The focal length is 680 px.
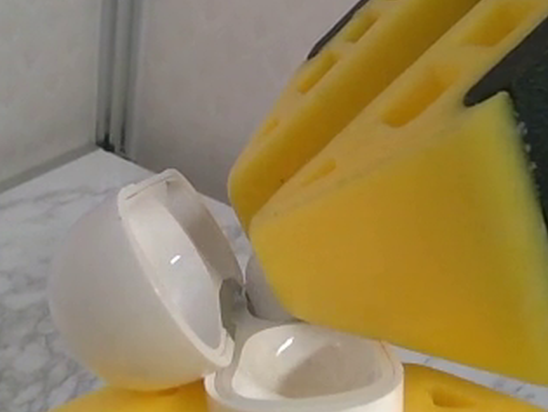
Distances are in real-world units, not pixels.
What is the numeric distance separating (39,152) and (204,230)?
766 mm

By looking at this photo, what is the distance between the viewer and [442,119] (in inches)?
2.62

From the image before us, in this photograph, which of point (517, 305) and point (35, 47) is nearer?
point (517, 305)

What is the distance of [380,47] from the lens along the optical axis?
4.50 inches

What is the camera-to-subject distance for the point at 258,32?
29.76 inches

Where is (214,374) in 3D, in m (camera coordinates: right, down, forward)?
(-0.006, 0.017, 0.071)

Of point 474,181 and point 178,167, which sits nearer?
point 474,181

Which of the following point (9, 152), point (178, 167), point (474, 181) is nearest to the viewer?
point (474, 181)

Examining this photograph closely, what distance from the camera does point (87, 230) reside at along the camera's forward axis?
0.07 m

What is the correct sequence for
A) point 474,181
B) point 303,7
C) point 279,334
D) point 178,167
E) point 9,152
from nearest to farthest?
point 474,181 → point 279,334 → point 303,7 → point 9,152 → point 178,167

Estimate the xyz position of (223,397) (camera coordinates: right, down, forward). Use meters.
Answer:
(-0.005, 0.019, 0.067)

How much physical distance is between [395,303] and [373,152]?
0.057ft

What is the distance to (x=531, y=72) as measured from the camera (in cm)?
6.0

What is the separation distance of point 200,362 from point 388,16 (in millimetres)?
73

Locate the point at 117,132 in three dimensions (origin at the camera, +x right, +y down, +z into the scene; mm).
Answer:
(-202, -95, 886)

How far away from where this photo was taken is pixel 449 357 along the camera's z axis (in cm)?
7.7

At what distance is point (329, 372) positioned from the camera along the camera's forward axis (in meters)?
0.08

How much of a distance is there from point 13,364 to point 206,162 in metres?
0.40

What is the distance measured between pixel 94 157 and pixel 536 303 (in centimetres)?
79.3

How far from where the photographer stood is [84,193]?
2.450 ft

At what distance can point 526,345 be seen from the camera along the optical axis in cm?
7.1

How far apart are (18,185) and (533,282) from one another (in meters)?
0.74

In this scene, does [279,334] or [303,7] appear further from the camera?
[303,7]
